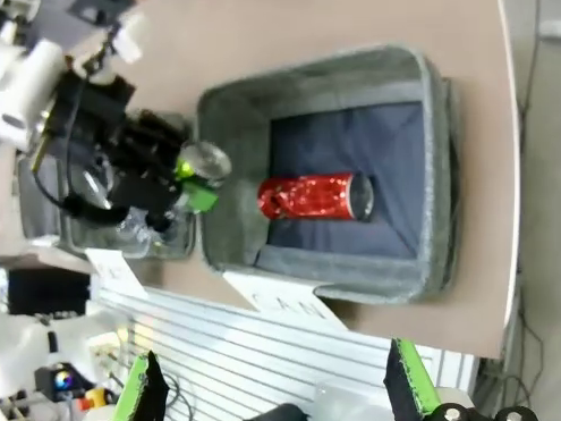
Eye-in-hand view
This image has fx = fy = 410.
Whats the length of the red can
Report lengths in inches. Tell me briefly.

Measured end to end, the red can is approximately 5.3 inches.

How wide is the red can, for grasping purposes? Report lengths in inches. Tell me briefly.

The estimated width of the red can is 1.8 inches.

